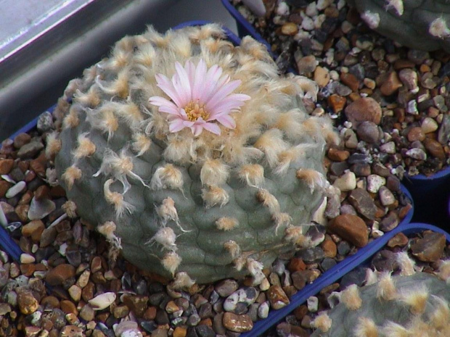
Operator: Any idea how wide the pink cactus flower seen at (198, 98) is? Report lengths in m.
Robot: Approximately 0.024 m
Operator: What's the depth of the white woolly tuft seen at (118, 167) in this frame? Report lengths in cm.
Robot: Approximately 22.0 cm
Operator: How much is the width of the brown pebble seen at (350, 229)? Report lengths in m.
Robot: Approximately 0.008 m
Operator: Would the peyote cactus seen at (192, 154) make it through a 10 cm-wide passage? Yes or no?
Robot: Yes
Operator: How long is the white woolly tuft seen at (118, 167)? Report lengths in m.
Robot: Approximately 0.014 m
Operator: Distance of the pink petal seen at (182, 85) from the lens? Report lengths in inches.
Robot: Approximately 8.7 in
